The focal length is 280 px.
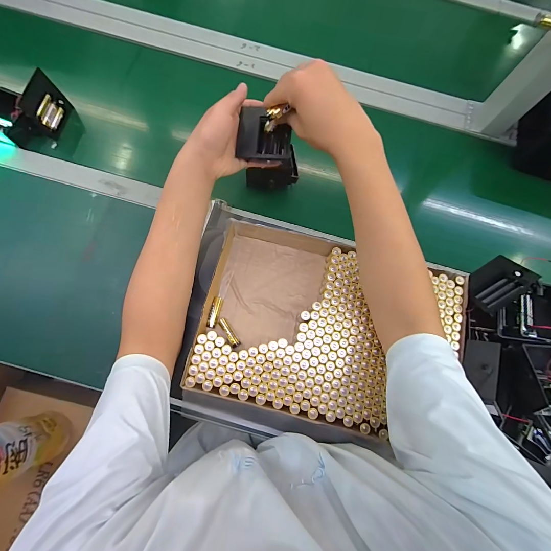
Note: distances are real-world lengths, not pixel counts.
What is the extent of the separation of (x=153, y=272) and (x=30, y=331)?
0.950ft

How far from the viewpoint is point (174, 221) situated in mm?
368

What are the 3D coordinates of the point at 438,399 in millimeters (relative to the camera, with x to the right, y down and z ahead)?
(153, 117, 268)

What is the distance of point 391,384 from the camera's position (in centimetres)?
31.9

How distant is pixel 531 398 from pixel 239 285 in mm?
427

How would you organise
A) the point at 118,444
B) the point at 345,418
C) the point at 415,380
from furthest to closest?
the point at 345,418 → the point at 415,380 → the point at 118,444

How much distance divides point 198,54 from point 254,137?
0.37m

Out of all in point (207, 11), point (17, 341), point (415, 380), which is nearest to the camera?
point (415, 380)

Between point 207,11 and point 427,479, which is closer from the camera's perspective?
point 427,479

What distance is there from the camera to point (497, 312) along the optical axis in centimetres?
42.4

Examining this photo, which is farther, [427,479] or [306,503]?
[306,503]

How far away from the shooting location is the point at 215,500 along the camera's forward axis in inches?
10.43

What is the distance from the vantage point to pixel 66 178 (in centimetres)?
48.8

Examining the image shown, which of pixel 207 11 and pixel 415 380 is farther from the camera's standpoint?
pixel 207 11

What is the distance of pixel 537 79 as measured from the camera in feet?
1.54

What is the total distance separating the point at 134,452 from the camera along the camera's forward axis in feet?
0.89

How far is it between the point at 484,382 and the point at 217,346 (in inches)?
14.24

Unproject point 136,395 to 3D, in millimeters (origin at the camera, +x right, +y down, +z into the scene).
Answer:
(-150, 129, 307)

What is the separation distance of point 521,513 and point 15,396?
2.439 ft

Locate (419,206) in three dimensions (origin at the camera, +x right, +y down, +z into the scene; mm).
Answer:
(428, -205, 845)

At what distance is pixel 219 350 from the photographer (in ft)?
1.30

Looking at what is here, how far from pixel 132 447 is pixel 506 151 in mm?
832

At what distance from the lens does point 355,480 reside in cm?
26.0
